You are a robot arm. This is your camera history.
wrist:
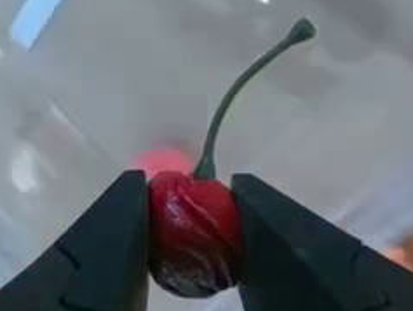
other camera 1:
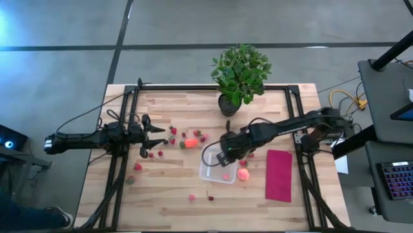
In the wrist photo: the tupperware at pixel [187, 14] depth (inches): 8.0
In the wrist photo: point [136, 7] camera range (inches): 8.2
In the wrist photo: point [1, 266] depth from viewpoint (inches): 10.8
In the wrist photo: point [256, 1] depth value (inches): 7.7
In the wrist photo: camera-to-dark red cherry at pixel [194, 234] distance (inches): 3.8
